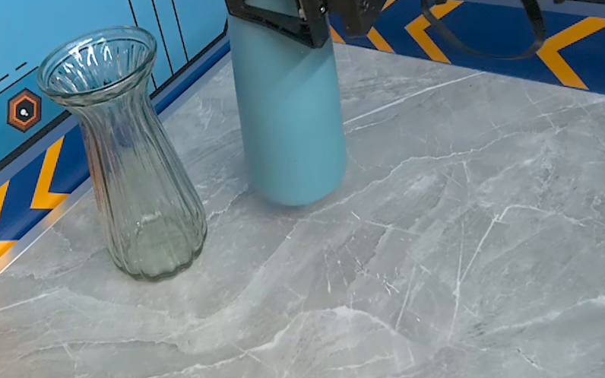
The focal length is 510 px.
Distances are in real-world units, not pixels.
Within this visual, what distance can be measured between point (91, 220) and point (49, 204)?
86mm

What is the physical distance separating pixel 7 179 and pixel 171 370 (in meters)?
0.29

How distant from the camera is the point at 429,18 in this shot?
2.464 ft

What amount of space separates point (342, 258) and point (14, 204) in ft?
1.24

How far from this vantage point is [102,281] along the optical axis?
49.8 cm

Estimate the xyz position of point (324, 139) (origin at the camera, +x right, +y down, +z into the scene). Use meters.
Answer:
(0.016, -0.042, 0.455)

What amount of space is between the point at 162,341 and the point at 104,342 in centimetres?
5.5

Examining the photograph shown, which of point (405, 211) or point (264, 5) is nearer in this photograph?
point (264, 5)

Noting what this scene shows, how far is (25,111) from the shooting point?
1.742ft

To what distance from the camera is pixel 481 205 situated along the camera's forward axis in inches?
21.17

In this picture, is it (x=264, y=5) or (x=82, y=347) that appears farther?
(x=82, y=347)

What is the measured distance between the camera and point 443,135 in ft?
2.01

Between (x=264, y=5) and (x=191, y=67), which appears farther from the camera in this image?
(x=191, y=67)

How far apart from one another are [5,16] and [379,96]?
17.72 inches

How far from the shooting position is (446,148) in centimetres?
59.6

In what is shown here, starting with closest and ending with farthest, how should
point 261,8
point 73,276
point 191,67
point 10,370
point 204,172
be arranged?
point 261,8 → point 10,370 → point 73,276 → point 204,172 → point 191,67

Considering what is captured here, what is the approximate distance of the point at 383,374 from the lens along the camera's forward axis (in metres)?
0.43

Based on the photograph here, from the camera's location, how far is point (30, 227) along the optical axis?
58.1cm

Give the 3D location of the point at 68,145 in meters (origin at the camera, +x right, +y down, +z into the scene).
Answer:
(-0.294, -0.050, 0.594)

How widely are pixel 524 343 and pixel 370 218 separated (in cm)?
16.0

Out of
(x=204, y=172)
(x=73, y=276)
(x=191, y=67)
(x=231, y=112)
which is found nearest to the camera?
(x=73, y=276)

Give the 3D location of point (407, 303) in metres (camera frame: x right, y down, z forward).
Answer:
(0.083, 0.090, 0.469)

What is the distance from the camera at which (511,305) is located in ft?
1.52
